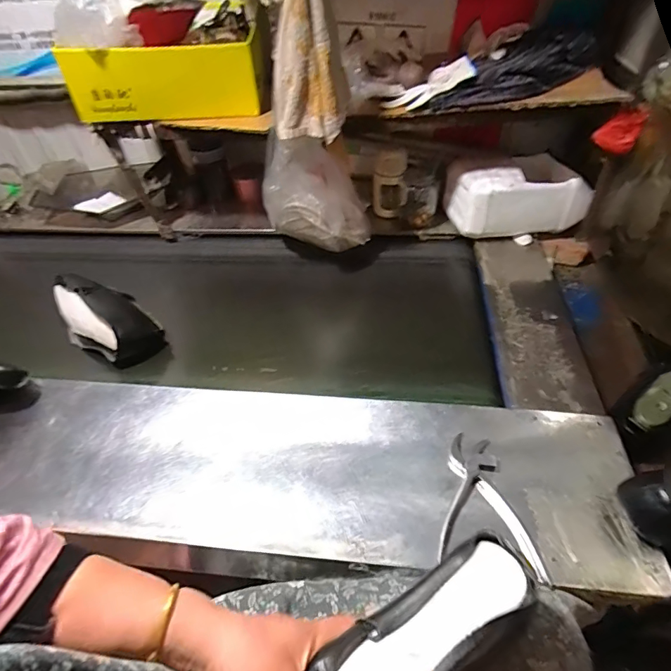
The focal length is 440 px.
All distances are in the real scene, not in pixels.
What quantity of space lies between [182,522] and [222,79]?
77.9 centimetres

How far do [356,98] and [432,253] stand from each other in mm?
348

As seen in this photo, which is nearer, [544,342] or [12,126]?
[544,342]

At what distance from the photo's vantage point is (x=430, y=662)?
327mm

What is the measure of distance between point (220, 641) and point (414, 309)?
25.78 inches

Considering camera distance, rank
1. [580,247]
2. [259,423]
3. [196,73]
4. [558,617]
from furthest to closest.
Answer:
[580,247] → [196,73] → [259,423] → [558,617]

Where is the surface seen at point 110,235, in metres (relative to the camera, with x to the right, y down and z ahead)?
(-0.564, -0.249, 1.107)

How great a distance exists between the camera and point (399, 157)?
0.999m

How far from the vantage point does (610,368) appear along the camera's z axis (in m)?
0.737

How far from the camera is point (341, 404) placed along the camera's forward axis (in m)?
0.641

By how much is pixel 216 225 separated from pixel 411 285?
501mm

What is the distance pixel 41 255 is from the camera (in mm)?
1063

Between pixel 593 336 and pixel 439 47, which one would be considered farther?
pixel 439 47

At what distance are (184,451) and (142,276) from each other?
0.557m

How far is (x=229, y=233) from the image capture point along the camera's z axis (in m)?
1.058

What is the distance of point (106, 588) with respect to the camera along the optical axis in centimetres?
33.7

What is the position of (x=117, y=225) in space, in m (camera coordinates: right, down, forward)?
(-0.549, -0.277, 1.110)

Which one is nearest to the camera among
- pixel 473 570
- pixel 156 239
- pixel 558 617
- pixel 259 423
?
pixel 473 570

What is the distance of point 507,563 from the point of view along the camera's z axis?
1.184ft

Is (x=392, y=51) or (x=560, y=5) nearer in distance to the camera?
(x=560, y=5)

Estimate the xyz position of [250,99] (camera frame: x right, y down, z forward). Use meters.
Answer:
(-0.175, -0.487, 0.913)

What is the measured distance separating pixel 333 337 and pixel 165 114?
22.17 inches

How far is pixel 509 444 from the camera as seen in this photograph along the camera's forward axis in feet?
1.917
